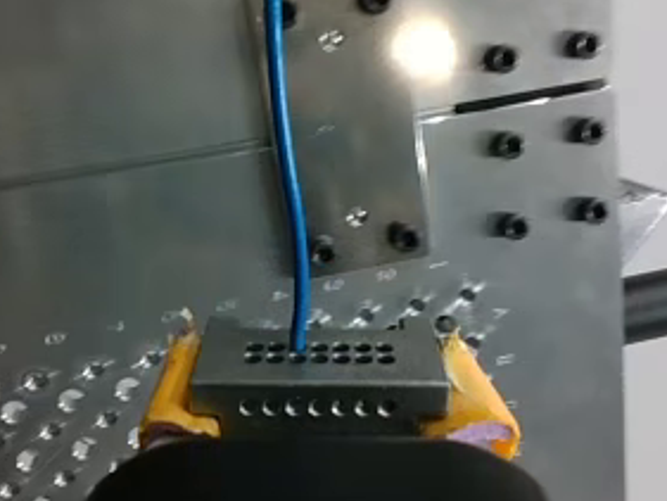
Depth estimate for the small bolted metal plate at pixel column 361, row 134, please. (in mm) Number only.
244
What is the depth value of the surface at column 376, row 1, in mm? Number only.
235
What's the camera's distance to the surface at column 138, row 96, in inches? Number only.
9.1
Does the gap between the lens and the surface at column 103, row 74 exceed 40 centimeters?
No
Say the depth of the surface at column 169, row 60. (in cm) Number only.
22.9
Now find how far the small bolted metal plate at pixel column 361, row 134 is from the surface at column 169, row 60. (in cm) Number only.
6.8
